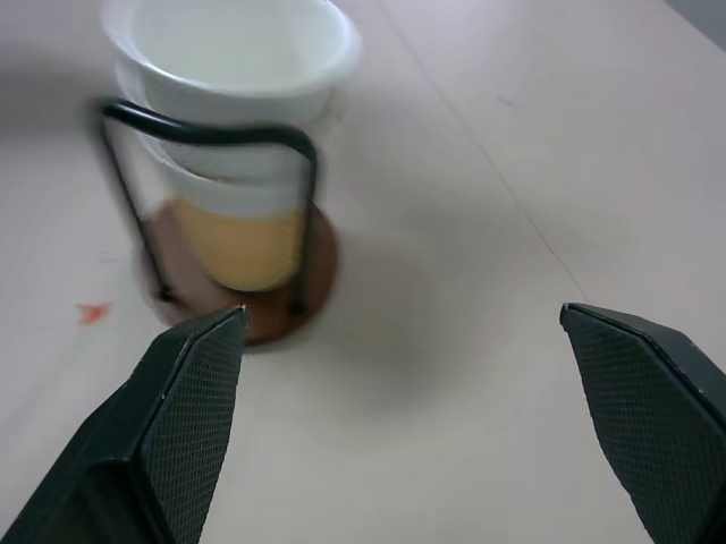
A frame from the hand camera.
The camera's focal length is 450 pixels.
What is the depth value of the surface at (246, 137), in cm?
approximately 13.5 centimeters
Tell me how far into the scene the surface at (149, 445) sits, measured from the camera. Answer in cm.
approximately 5.8 centimeters
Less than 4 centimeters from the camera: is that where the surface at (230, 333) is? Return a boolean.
false
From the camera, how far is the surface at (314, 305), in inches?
approximately 9.3 inches
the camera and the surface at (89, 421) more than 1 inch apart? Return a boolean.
true
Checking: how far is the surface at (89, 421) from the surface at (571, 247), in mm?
approximately 307 millimeters
